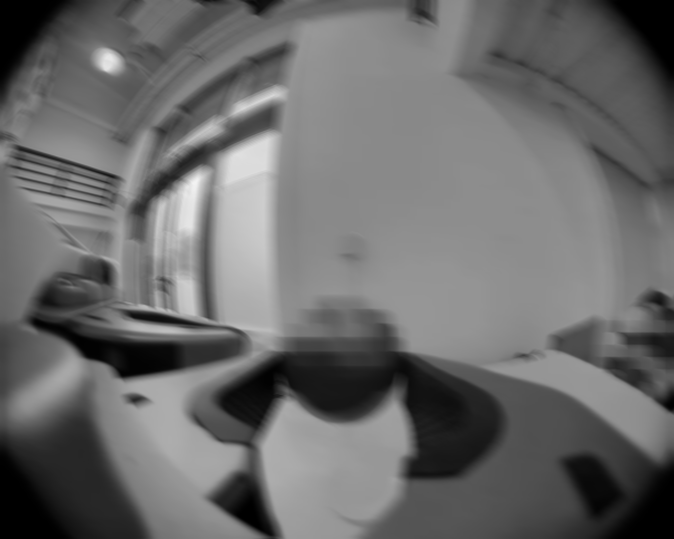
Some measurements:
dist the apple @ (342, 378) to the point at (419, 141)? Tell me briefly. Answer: It's about 921mm.
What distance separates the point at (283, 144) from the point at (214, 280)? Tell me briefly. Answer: Best guess: 1190mm.
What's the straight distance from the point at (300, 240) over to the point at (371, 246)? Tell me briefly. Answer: About 308mm apart.
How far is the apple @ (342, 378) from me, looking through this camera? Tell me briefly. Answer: About 69mm from the camera.
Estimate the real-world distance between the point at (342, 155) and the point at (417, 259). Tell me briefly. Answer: Around 576mm, point to point.
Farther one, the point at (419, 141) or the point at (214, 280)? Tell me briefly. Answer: The point at (214, 280), it's more distant.
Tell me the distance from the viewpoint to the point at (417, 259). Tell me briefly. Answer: That's 625mm.
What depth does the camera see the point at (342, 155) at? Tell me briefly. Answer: It's roughly 696mm from the lens.
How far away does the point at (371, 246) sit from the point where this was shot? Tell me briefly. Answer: Approximately 669mm.
